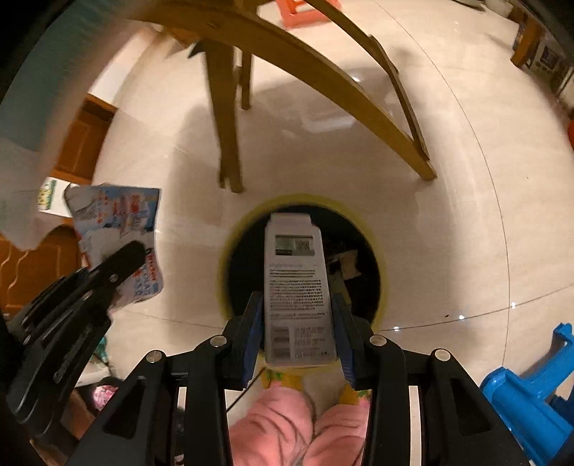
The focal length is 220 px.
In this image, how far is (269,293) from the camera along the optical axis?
114 mm

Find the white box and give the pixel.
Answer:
[295, 286]

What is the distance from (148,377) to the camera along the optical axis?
0.169 ft

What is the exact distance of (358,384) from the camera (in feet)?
0.21

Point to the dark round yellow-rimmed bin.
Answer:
(246, 263)

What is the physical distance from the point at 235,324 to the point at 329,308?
5.0 centimetres

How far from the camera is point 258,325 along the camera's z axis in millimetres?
100

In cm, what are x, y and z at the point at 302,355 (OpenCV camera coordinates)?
(0.3, 5.3, 9.9)

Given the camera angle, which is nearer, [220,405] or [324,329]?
[220,405]

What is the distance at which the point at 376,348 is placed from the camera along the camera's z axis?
70 mm

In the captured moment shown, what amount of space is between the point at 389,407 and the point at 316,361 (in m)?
0.06

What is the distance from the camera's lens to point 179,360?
0.220ft

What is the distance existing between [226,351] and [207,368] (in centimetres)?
1.2

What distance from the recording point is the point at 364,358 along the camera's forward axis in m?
0.07

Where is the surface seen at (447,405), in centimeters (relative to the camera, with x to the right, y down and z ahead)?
(4.5, 4.7, 4.1)

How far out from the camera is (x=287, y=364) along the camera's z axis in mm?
96

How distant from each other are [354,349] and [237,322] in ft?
0.17
